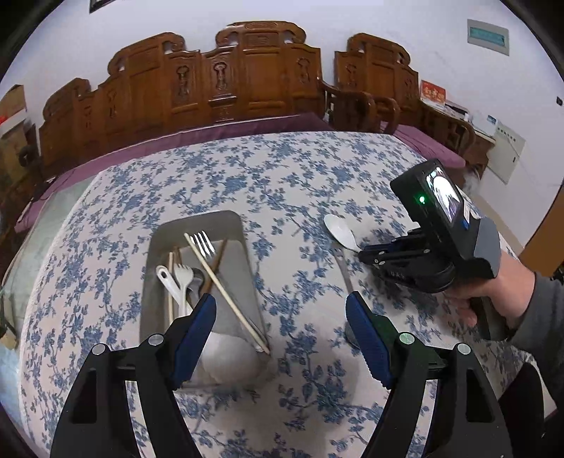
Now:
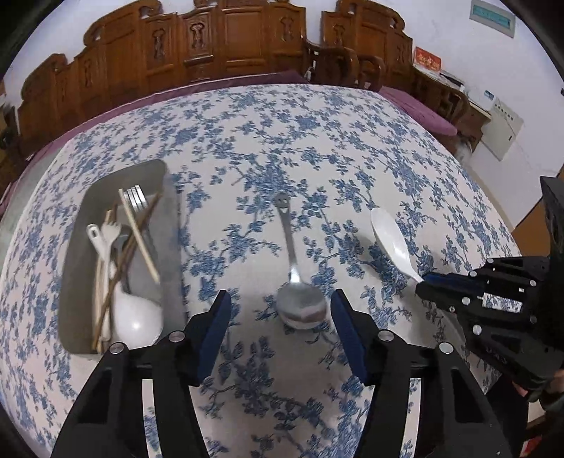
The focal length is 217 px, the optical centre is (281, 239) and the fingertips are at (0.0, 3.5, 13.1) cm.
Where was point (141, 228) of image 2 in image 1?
[215, 273]
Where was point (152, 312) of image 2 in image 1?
[239, 347]
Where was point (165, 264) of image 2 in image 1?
[245, 306]
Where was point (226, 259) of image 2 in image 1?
[299, 300]
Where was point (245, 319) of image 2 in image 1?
[321, 347]
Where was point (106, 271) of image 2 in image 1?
[182, 311]
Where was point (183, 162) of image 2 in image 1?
[240, 211]
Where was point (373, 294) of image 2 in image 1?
[412, 320]
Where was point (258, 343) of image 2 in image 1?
[333, 365]
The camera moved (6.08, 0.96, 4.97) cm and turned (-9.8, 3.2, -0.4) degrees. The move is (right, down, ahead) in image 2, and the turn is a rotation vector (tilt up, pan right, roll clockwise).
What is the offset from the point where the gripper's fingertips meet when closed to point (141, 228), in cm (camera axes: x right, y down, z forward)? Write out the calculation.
In image 1: (215, 273)
Lens distortion: too large to triangulate
Depth: about 21.0 cm
Right of the camera: about -16.0 cm
Down from the camera: about -1.2 cm
From the fingertips = (right, down, depth) - fingertips = (-16.0, -1.2, 21.0) - (0.0, 3.5, 13.1) = (-16.0, -4.7, 7.9) cm
Is that point where the fingertips would close? no
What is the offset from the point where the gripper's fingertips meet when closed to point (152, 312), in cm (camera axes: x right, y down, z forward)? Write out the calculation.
In image 1: (239, 347)
Lens distortion: too large to triangulate
Depth: about 15.3 cm
Right of the camera: about -11.0 cm
Down from the camera: about 6.2 cm
From the fingertips = (right, down, depth) - fingertips = (-11.0, 6.2, 15.3) - (0.0, 3.5, 13.1) = (-11.0, 2.7, 2.2) cm
Is that point where the fingertips would close? no
